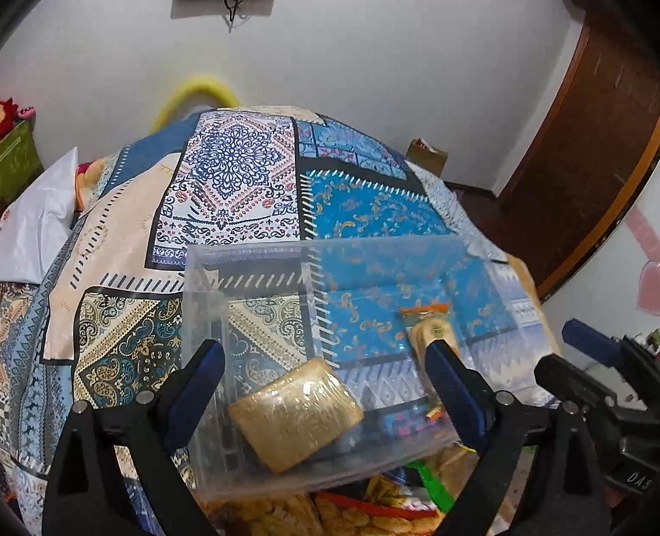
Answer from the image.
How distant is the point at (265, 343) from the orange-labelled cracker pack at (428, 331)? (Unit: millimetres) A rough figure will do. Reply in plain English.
About 142 millimetres, straight-line.
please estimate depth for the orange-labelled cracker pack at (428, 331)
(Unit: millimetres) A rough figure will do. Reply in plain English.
Approximately 219 millimetres.
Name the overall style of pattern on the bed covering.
Patchwork with floral and paisley prints
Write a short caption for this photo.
Clear bin of snacks on a bed
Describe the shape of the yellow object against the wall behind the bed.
It is a curved arch.
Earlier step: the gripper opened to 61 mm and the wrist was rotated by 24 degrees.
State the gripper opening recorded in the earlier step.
The gripper opened to 61 mm.
